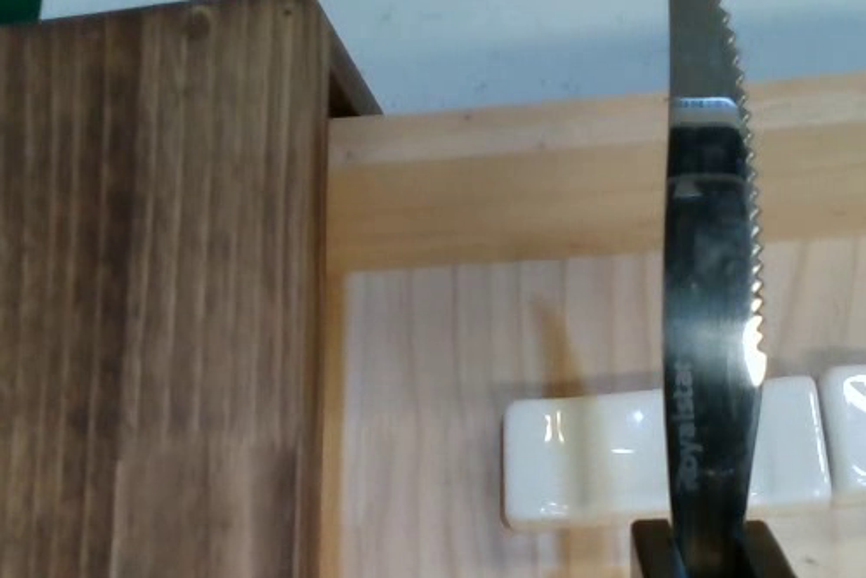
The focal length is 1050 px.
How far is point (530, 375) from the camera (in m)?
0.396
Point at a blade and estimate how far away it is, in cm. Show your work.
Position in the image: (712, 250)
Endpoints: (664, 293), (759, 290)
Size in the image = sqrt((759 - 664)**2 + (293 - 290)**2) = 95 px
True size ~ 1.4 cm
Depth = focal length * true size / size in the image = 1050 * 1.4 / 95 = 15.5 cm
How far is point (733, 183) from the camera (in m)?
0.159
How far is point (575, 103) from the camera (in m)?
0.305
